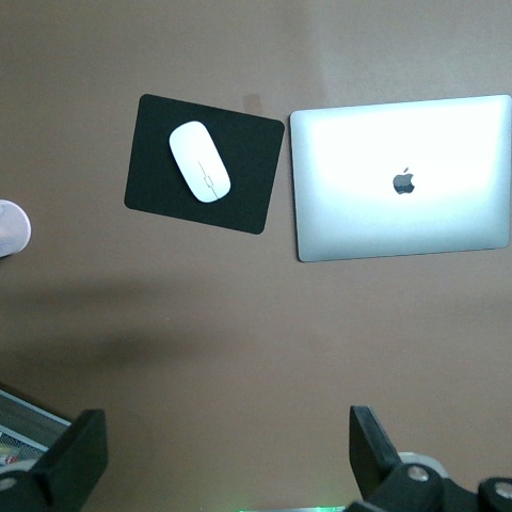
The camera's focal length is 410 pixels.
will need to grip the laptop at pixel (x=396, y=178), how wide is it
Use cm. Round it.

That'd be about 21 cm.

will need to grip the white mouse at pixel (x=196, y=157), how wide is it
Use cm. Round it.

That'd be about 6 cm.

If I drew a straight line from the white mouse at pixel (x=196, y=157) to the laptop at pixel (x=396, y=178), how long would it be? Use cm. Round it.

It's about 28 cm.

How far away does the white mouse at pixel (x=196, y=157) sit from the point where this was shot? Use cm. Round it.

Estimated at 56 cm.

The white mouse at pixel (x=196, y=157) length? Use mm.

It's about 111 mm long.

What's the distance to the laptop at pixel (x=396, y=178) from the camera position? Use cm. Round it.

Approximately 58 cm.

